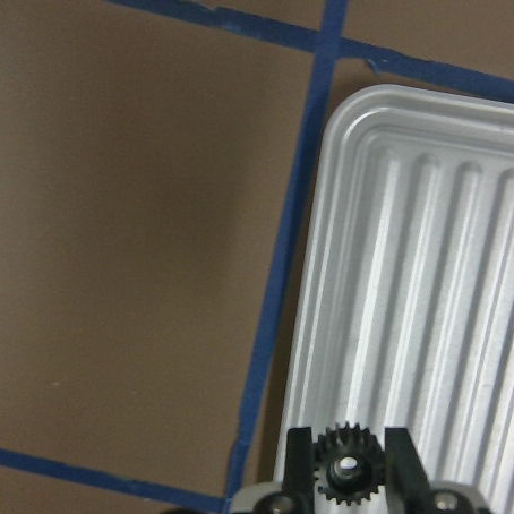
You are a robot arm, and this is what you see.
The gear seen at (348, 452) is at a depth of 15 centimeters.
